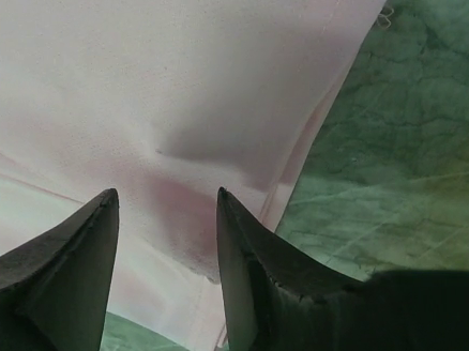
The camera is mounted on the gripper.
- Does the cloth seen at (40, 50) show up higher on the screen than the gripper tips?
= yes
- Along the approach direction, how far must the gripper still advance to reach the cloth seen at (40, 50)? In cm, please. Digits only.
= 4.8
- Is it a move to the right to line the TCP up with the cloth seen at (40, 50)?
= no
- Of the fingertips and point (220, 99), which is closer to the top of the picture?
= point (220, 99)
